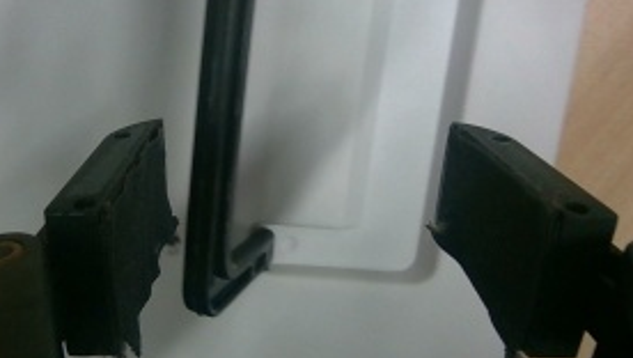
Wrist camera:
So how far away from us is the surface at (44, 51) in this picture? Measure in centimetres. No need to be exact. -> Estimated at 14 centimetres.
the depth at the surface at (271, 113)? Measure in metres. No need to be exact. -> Approximately 0.15 metres.
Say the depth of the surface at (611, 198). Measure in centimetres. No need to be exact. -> Somewhere near 20 centimetres.
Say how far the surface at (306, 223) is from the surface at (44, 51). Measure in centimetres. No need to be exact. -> approx 10 centimetres
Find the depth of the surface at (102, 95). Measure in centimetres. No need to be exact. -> It's about 14 centimetres away.
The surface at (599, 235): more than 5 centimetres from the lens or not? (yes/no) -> Yes
